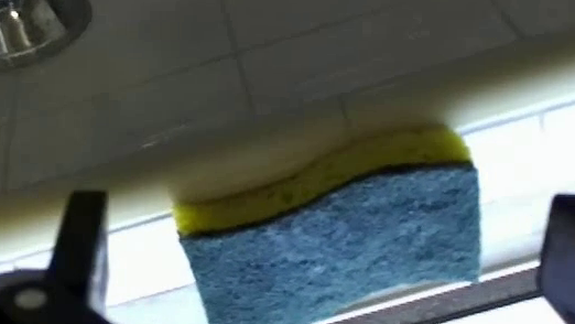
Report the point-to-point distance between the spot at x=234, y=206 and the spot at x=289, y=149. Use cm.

3.1 cm

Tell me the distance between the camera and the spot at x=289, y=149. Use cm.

31.9 cm

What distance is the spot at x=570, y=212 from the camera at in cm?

15.8 cm

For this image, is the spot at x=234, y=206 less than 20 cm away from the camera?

No

